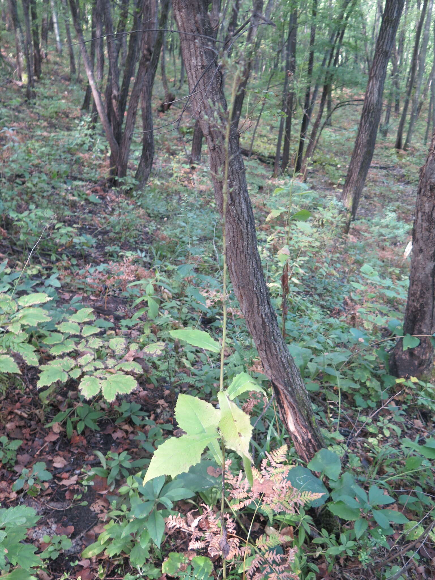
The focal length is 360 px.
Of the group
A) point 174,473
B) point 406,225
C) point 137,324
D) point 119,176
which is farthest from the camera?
point 406,225

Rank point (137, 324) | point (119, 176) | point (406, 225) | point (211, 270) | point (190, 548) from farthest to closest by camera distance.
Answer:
point (406, 225)
point (119, 176)
point (211, 270)
point (137, 324)
point (190, 548)

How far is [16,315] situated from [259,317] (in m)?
1.62

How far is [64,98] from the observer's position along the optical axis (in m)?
14.7

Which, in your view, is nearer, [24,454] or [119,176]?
[24,454]

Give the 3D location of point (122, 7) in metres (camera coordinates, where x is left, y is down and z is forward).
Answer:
(2.03, -6.02, 7.73)

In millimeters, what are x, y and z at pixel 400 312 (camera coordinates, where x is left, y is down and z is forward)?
(-2501, 304, 4953)

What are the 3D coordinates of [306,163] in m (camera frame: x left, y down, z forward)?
(-1.29, -1.84, 5.28)

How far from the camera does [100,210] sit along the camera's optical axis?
22.1ft

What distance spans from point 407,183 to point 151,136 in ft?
46.6

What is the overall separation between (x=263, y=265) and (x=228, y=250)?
2.81 m

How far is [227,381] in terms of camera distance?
2.91 metres

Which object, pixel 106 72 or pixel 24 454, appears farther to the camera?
pixel 106 72

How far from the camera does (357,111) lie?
28.5 meters

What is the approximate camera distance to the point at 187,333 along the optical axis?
1509 mm

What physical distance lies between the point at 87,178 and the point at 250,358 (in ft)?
21.1

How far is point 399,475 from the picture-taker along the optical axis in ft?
8.05

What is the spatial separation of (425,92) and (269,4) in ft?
77.0

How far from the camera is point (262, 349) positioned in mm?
2268

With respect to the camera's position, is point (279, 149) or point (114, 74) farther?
point (279, 149)

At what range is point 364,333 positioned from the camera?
3.79m

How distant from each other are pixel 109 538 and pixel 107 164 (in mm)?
8002

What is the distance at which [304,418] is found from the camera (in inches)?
91.0
